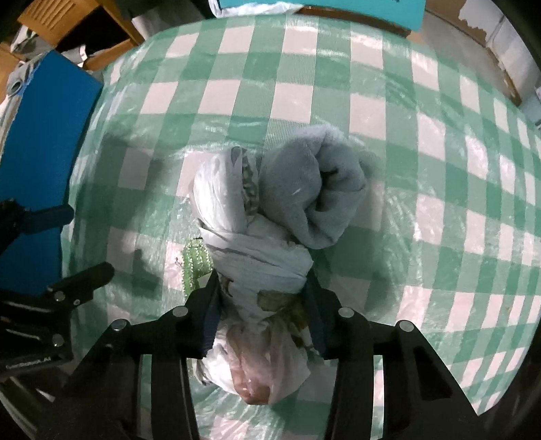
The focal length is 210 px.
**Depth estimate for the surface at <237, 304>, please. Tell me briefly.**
The distance from the camera to the surface at <237, 304> is 3.9 inches.

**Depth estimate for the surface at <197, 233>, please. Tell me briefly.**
The distance from the camera to the surface at <197, 233> is 5.3 inches.

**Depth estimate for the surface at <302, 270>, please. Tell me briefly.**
The distance from the camera to the surface at <302, 270> is 4.0 inches.

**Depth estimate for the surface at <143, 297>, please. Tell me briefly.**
The distance from the camera to the surface at <143, 297> is 5.2 inches.

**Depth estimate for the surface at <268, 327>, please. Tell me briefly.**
The distance from the camera to the surface at <268, 327> is 4.0 inches.

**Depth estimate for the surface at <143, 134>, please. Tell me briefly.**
The distance from the camera to the surface at <143, 134> is 5.6 inches.

